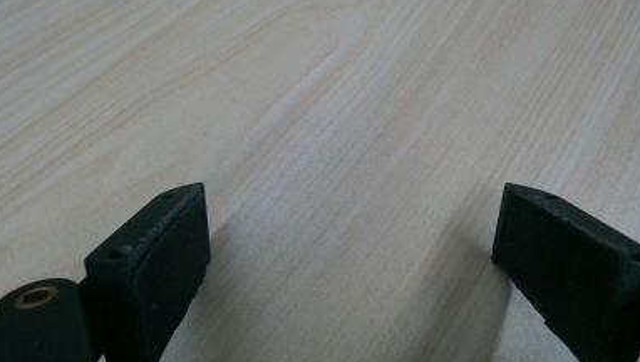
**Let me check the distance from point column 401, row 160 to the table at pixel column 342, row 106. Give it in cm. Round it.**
Approx. 3 centimetres.

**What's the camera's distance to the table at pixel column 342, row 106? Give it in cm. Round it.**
Approx. 13 centimetres.

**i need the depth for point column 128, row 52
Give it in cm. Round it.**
Approx. 14 centimetres.

